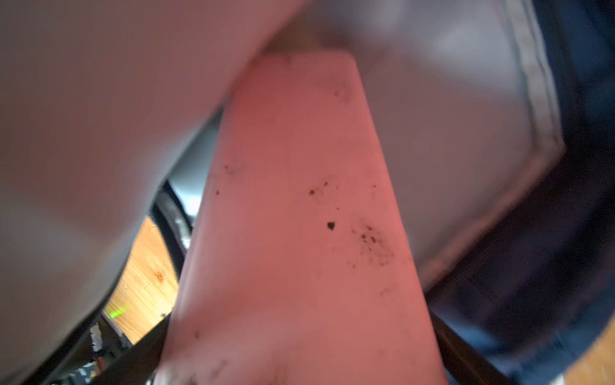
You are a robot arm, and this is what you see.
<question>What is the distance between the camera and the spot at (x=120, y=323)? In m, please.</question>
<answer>0.334m</answer>
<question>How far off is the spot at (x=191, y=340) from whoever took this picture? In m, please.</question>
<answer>0.064m</answer>
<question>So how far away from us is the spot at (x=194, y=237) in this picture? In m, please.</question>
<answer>0.081m</answer>
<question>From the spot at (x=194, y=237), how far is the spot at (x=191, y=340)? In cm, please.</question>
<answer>3.1cm</answer>
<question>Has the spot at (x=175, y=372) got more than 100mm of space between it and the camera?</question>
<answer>no</answer>
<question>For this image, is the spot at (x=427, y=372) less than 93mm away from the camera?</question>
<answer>yes</answer>
